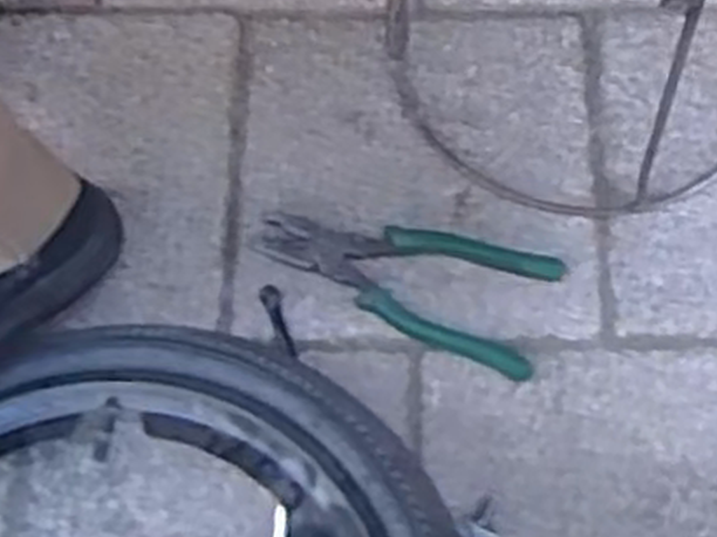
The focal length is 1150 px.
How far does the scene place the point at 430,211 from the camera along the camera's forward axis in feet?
2.570

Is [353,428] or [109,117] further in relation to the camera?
[109,117]

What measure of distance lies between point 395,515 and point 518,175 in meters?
0.273

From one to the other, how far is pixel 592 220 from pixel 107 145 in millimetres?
339

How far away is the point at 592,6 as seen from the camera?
0.813 meters

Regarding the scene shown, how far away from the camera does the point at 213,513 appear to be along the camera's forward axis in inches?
28.93

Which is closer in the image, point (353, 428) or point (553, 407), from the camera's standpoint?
point (353, 428)

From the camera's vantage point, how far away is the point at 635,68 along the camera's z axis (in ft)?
2.608

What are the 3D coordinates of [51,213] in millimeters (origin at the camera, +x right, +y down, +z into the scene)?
(-181, -33, 697)

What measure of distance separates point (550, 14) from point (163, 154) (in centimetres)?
29.3

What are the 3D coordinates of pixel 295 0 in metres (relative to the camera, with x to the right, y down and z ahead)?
(-0.046, -0.197, 0.842)

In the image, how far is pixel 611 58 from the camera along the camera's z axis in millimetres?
800

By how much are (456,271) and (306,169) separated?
0.127 metres

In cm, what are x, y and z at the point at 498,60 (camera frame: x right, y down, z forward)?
(10.0, -15.0, 81.7)

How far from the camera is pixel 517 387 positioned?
0.742 m

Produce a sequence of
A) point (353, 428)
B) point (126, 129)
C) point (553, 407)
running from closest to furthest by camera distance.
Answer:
point (353, 428) < point (553, 407) < point (126, 129)

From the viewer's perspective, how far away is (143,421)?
28.34 inches

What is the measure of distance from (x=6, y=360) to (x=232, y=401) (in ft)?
0.495

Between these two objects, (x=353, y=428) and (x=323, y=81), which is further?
(x=323, y=81)

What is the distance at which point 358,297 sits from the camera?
76.4cm

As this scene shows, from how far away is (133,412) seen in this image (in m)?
0.716

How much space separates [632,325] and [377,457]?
0.212m

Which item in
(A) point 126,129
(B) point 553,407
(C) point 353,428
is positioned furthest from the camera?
(A) point 126,129
